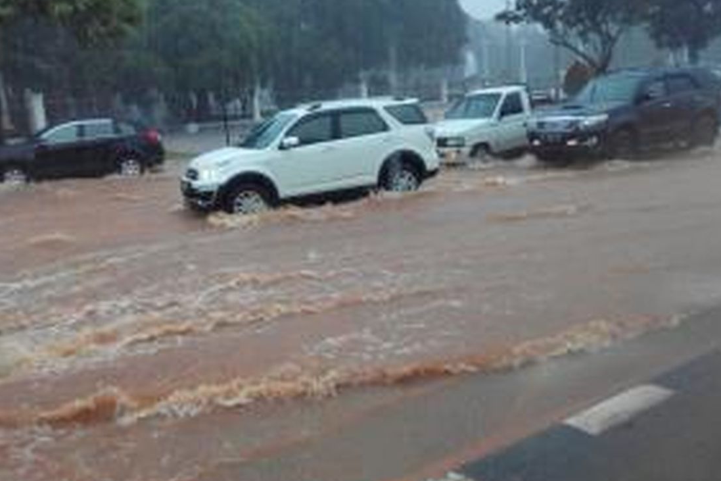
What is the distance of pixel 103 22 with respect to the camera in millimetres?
32856

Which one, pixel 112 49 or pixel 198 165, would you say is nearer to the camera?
pixel 198 165

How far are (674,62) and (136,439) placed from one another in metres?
59.5

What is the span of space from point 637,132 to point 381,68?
158 feet

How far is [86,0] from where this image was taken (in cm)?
3223

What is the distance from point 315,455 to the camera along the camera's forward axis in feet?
21.4

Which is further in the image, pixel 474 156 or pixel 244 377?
pixel 474 156

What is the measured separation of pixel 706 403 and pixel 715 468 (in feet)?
3.67

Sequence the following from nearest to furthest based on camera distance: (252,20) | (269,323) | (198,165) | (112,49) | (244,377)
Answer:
1. (244,377)
2. (269,323)
3. (198,165)
4. (112,49)
5. (252,20)

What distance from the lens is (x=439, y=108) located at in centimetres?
6346

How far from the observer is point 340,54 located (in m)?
65.0

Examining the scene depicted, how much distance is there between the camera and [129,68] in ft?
171

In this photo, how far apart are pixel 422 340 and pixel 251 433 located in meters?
2.51

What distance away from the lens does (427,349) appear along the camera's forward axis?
8.91 metres

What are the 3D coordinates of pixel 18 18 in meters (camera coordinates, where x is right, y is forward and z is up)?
(-9.03, 33.09, 5.86)

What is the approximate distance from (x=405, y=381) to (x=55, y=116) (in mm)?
45698

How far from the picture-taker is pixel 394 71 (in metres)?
71.3

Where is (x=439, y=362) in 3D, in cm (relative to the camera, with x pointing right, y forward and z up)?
(53, 847, -82)

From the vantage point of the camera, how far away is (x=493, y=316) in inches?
396

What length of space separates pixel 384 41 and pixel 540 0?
18.4m

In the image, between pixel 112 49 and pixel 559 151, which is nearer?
pixel 559 151

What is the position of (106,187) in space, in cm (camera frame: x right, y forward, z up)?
(-532, 2621, 111)

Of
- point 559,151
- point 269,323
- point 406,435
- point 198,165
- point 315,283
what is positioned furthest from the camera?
point 559,151
